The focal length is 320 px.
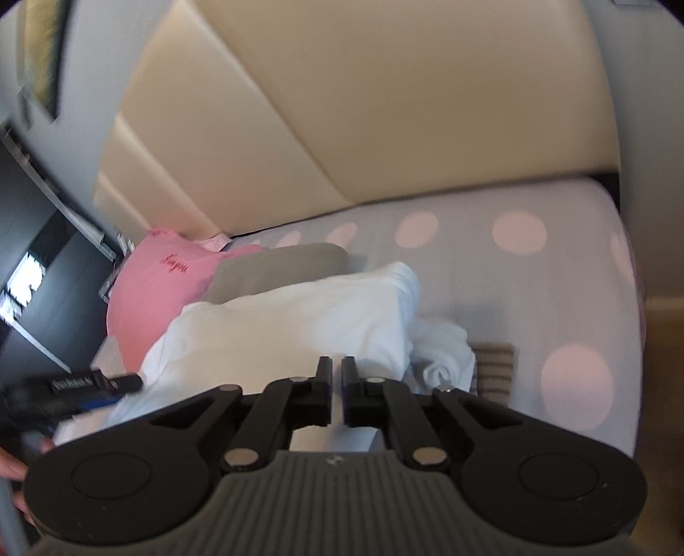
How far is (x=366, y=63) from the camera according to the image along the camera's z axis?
349 mm

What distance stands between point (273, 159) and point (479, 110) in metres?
0.379

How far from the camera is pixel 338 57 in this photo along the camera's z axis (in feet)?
1.155

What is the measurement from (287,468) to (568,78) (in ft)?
1.456

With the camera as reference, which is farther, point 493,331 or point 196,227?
point 196,227

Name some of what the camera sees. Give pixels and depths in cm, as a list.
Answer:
- small white roll (445, 359): 19.7 cm
- striped cloth (494, 368): 25.8 cm

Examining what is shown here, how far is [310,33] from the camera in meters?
0.330

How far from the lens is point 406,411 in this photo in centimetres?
7.7

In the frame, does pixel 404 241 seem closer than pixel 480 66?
No

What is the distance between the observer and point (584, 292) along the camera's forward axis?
0.869 ft

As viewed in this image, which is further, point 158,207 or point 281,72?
point 158,207

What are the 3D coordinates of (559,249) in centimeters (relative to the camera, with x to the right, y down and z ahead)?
(26.3, -4.4, 31.3)

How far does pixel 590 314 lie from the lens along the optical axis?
0.248 metres

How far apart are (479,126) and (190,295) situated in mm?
580

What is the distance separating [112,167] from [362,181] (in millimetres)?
901

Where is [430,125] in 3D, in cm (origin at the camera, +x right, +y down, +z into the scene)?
(12.9, -22.5, 39.6)

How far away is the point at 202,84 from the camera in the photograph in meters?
0.451

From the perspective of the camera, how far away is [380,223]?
54.6 centimetres
